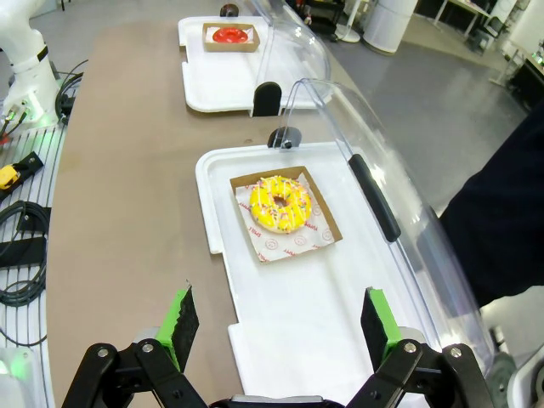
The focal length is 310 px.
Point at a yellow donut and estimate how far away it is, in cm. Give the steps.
Pixel: (286, 218)
Endpoints: (250, 204), (310, 204)
Size in pixels = 310 - 250 = 60 px
Real size ≈ 9.1 cm
Distance from the camera = focal length * real size / size in pixels = 310 * 9.1 / 60 = 47.0 cm
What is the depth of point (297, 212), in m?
0.448
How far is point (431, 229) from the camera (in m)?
0.294
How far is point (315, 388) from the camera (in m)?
0.341
